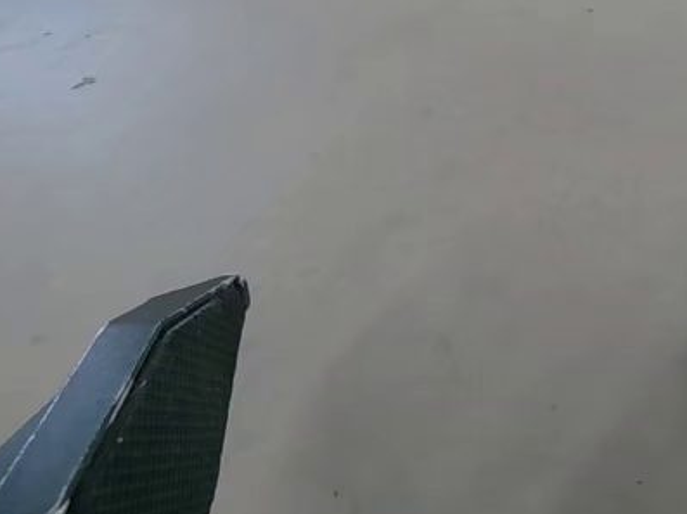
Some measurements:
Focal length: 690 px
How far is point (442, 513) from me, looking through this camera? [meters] roughly 0.117 meters
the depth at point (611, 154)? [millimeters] roughly 164 millimeters
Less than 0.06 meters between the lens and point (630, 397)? no
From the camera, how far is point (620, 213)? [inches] roughly 5.9 inches
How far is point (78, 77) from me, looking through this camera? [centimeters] roughly 23.7 centimeters
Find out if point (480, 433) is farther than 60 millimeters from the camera yes
